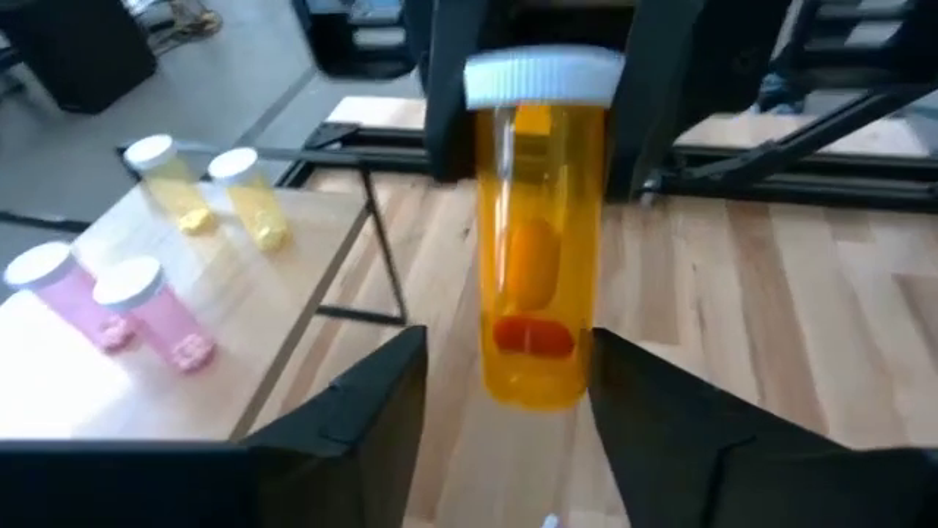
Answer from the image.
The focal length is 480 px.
direction to move the pink pill bottle at [135, 294] to reach the white cap at [564, 72], left or right: right
The horizontal direction the orange medicine bottle at [538, 87] must move in the image to reach the pink pill bottle at [135, 294] is left.
Vertical direction in the photo, the orange medicine bottle at [538, 87] to the pink pill bottle at [135, 294]: down.
Camera depth of the pink pill bottle at [135, 294] relative to the white cap at [564, 72]: farther.
Pushing the pink pill bottle at [135, 294] to the orange medicine bottle at [538, 87] moves it, in depth from the camera, closer
